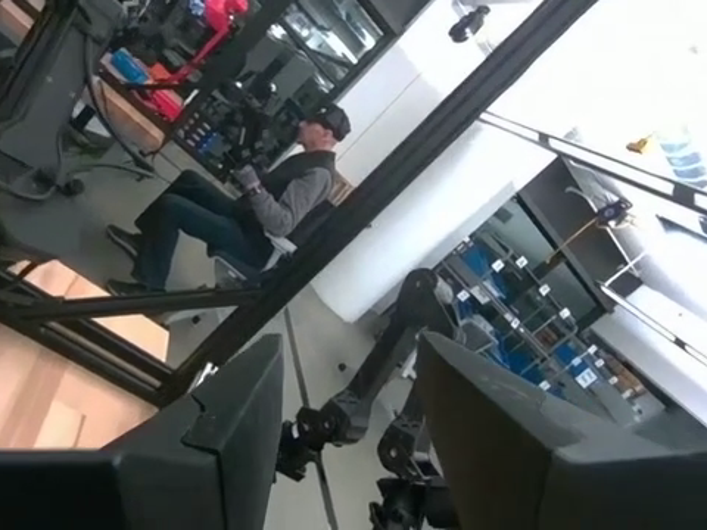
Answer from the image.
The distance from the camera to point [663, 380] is 4.5 m.
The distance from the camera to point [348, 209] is 0.6 m.
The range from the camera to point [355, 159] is 4.6 m.
